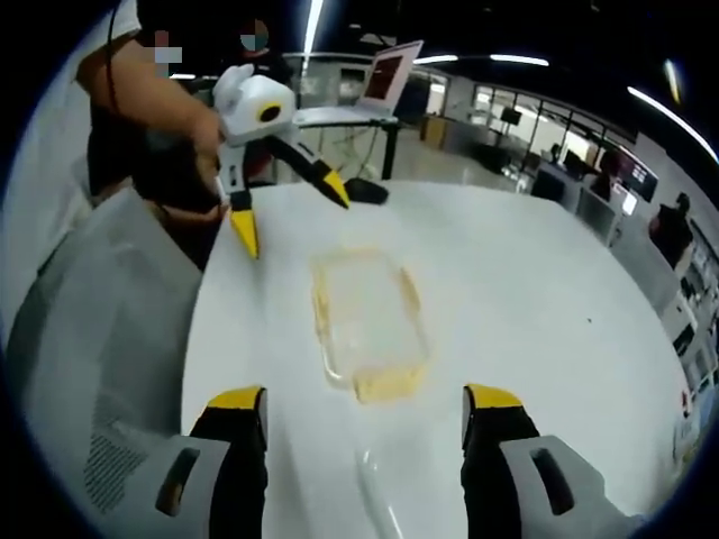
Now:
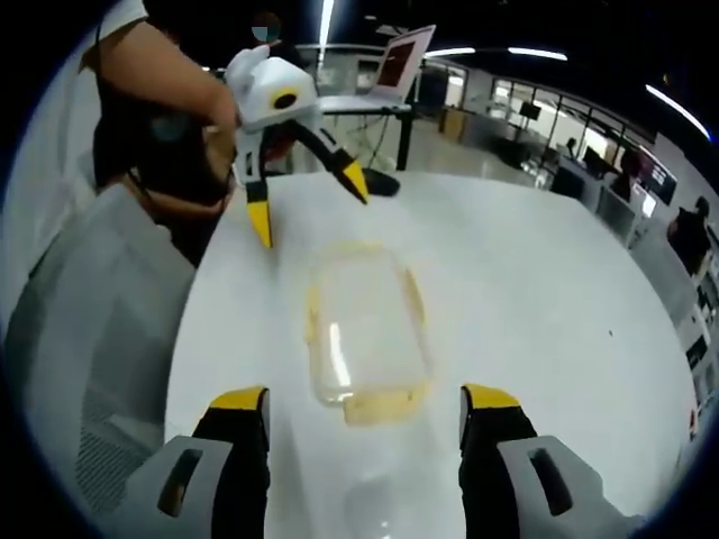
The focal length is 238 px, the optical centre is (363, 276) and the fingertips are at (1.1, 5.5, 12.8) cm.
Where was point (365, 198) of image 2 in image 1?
[348, 205]
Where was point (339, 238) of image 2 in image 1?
[335, 242]
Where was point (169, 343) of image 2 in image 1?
[180, 346]
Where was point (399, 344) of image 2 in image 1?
[399, 332]
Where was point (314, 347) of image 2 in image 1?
[325, 336]
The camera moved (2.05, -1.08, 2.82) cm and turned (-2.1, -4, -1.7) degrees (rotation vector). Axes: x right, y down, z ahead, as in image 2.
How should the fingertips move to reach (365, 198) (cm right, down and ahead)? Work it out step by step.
Match in image 1: (348, 205)
Lens distortion: small
With the camera's turn undone = (348, 205) rotated by (2.1, 4, 1.7) degrees = (367, 195)
Disparity in y = 195 - 198 = -3 px, too small to triangulate
Depth by eye ≈ 25.1 cm
Right of the camera ≈ 0.2 cm
Down from the camera ≈ -8.5 cm
Offset = (right, down, depth) - fingertips = (0.2, -8.5, 25.1) - (1.1, 5.5, 12.8) = (-0.9, -14.0, 12.3) cm
Between the fingers? no
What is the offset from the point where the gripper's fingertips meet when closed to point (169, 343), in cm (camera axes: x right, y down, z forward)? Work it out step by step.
Match in image 1: (180, 346)
Lens distortion: too large to triangulate
Depth by eye ≈ 19.5 cm
Right of the camera ≈ -22.1 cm
Down from the camera ≈ 7.6 cm
Offset = (right, down, depth) - fingertips = (-22.1, 7.6, 19.5) - (1.1, 5.5, 12.8) = (-23.2, 2.1, 6.7) cm
Between the fingers? no
